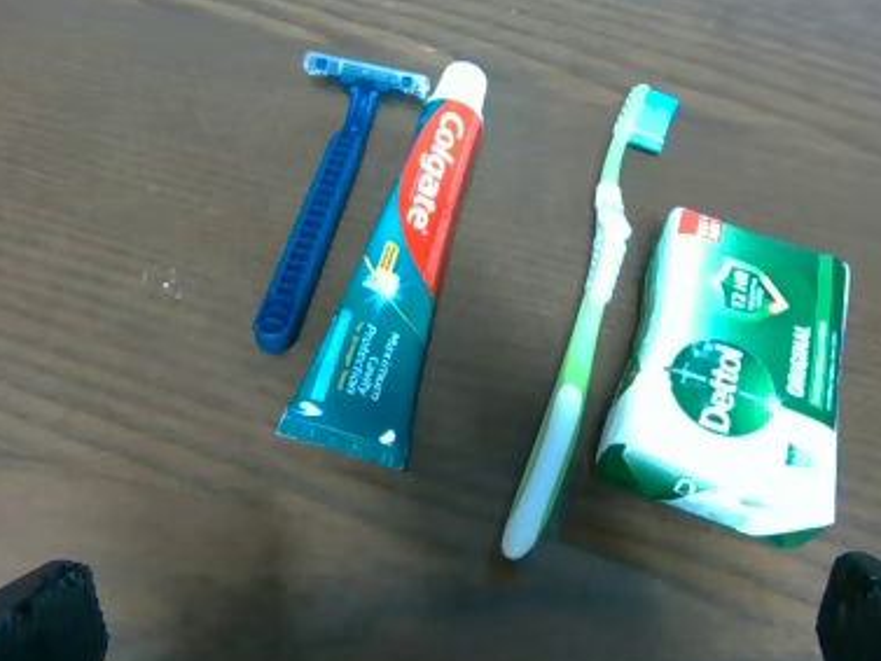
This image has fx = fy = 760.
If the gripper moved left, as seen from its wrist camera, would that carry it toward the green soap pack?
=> no
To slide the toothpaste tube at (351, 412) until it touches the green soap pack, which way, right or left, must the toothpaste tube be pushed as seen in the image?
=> right
